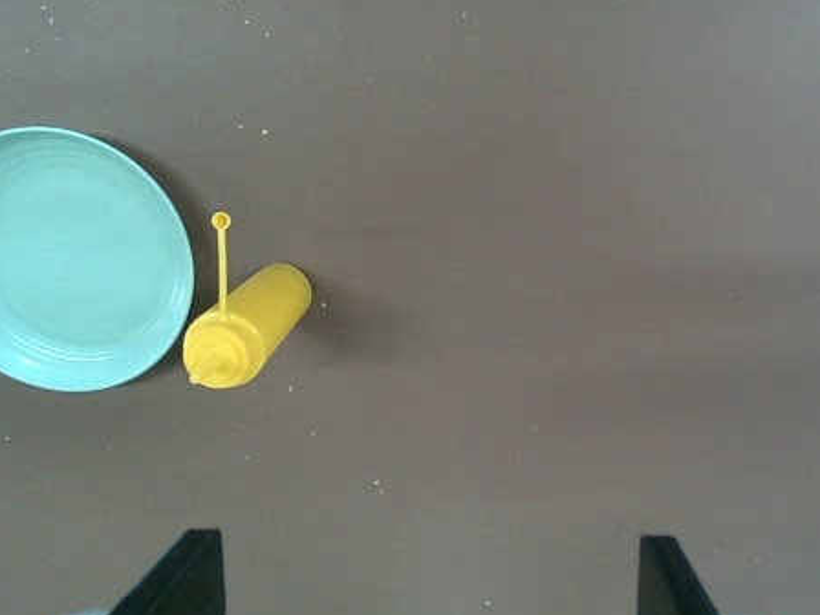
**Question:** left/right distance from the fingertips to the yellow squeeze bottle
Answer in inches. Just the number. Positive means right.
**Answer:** -5.1

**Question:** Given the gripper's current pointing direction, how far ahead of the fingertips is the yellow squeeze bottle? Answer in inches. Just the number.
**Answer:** 9.6

